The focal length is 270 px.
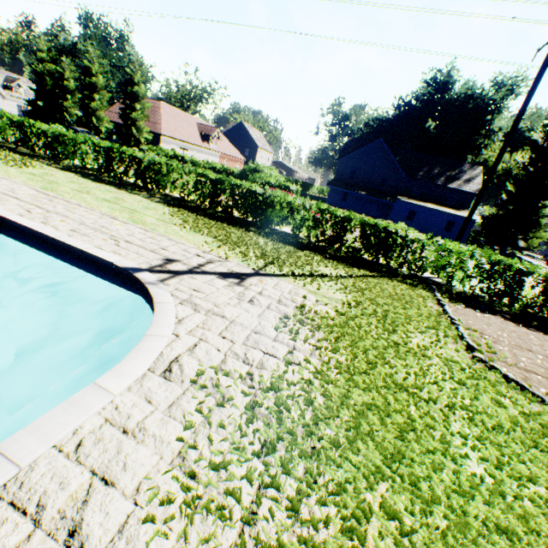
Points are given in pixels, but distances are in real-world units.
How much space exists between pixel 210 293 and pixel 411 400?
3.89 metres

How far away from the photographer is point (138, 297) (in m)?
5.51

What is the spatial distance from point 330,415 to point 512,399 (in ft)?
11.9

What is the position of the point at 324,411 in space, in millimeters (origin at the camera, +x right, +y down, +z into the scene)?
(607, 1666, 3322)

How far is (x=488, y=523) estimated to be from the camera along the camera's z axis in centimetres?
255

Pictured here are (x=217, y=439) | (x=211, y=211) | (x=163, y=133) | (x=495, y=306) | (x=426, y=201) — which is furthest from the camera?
(x=426, y=201)

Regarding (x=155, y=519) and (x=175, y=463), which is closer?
(x=155, y=519)

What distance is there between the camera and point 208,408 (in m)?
2.99

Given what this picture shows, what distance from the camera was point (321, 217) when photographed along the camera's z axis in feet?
37.8

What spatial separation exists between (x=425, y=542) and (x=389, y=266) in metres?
9.90

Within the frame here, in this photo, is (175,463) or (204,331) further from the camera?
(204,331)

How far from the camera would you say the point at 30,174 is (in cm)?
1122

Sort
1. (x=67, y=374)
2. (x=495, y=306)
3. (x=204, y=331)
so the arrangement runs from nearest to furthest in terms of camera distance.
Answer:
(x=204, y=331)
(x=67, y=374)
(x=495, y=306)

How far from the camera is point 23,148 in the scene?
17.0 metres

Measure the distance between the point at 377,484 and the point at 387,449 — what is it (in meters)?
0.43

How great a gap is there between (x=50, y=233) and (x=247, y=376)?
19.0 feet

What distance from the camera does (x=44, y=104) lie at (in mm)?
37188

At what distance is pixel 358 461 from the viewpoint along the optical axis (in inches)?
112

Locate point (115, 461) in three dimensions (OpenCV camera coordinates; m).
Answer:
(-1.33, 1.57, 2.29)

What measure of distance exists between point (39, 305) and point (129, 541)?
7.05 m

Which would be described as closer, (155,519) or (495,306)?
(155,519)

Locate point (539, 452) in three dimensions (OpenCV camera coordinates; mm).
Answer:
(3402, 2292, 3518)

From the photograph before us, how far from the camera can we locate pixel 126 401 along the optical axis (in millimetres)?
2830
